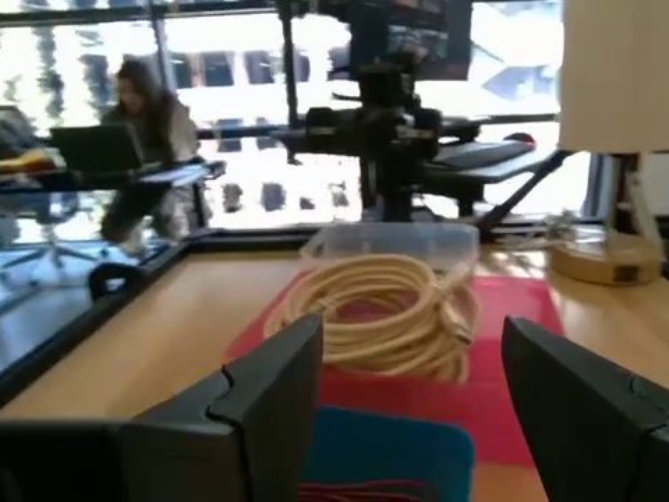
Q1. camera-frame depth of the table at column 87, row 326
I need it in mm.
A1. Looking through the camera, the table at column 87, row 326 is about 542 mm away.

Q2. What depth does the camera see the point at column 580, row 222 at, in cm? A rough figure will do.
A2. The distance between the lens and the point at column 580, row 222 is 70 cm.

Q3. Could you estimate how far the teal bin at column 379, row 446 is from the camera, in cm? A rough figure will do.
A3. The teal bin at column 379, row 446 appears at a camera distance of 27 cm.

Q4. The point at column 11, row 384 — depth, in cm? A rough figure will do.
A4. The camera sees the point at column 11, row 384 at a depth of 44 cm.

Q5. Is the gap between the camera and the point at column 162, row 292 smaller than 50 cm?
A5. No.

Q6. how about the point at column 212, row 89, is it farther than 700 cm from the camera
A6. No.

